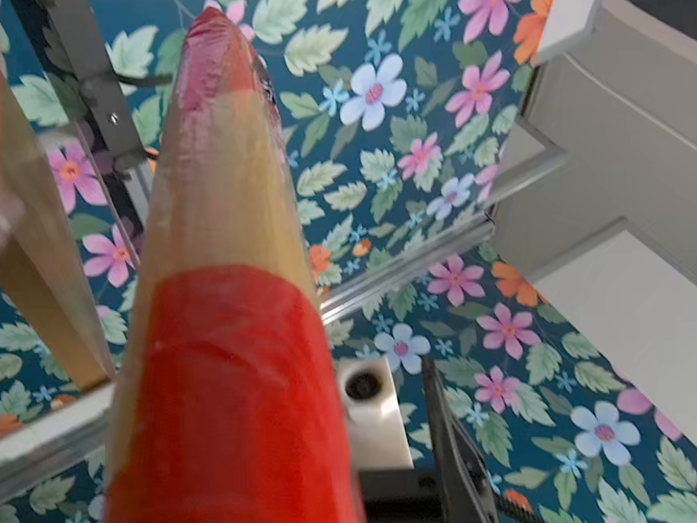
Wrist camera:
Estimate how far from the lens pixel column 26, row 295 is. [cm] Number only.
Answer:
15.5
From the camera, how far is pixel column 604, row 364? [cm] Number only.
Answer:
85.4
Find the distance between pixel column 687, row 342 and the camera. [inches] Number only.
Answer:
36.8
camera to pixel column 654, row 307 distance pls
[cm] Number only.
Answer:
97.5
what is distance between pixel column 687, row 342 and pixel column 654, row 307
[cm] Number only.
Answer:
7.2
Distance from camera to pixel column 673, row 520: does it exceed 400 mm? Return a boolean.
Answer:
True
